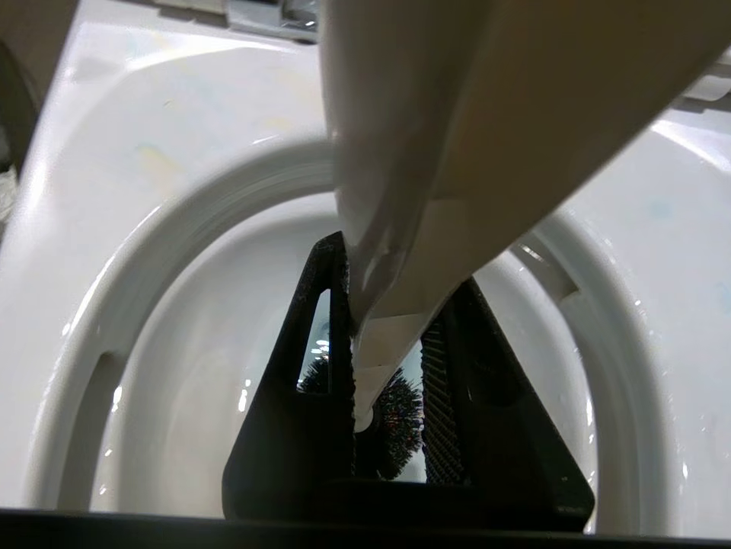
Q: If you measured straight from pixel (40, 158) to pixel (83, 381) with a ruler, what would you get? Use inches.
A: 4.6 in
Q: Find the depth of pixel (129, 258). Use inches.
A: 9.4 in
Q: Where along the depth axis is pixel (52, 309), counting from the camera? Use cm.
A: 22.3 cm
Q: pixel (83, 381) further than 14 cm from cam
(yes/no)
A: yes
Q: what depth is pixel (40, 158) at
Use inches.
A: 9.5 in
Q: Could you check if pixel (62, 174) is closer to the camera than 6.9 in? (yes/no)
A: no
